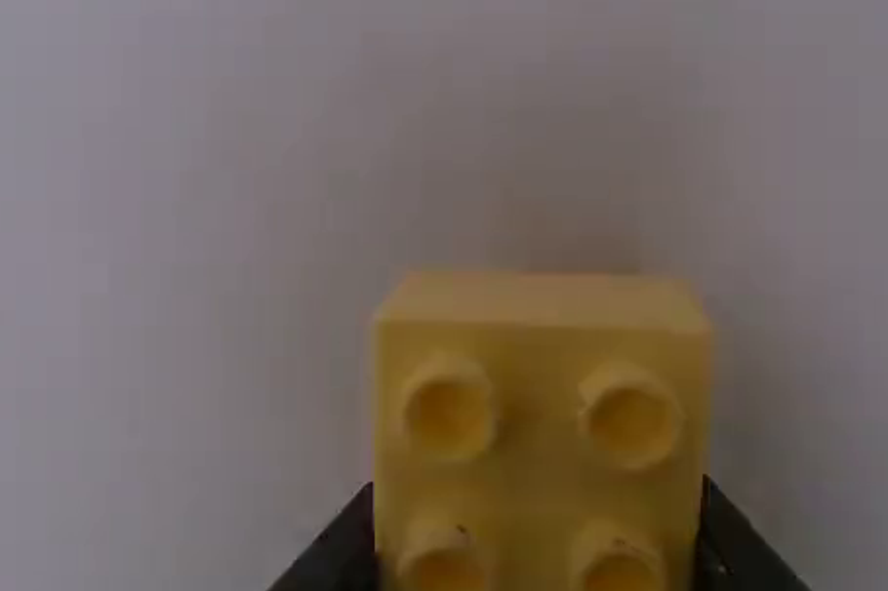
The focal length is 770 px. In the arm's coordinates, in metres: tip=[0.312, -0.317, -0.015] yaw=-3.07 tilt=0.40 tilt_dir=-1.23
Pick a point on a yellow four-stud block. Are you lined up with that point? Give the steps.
Yellow four-stud block: at (539, 488)
Spot straight below the gripper: (535, 515)
Gap right in the picture: about 0.003 m
Gap up in the picture: about 0.013 m
Picture right, in the arm's axes = (cos(yaw), sin(yaw)) = (cos(-3.07), sin(-3.07)) = (-0.997, -0.072)
Picture up, in the arm's axes = (-sin(yaw), cos(yaw)) = (0.072, -0.997)
Move = gap right * picture right + gap up * picture up = 0.003 * (-0.997, -0.072) + 0.013 * (0.072, -0.997) = (-0.002, -0.013) m
Goal = tip + move = (0.312, -0.317) + (-0.002, -0.013) = (0.310, -0.330) m
Distance to move = sqrt((-0.002)^2 + (-0.013)^2) = 0.013 m
Lined up (within 0.02 m)? 0.013 < 0.02, so yes
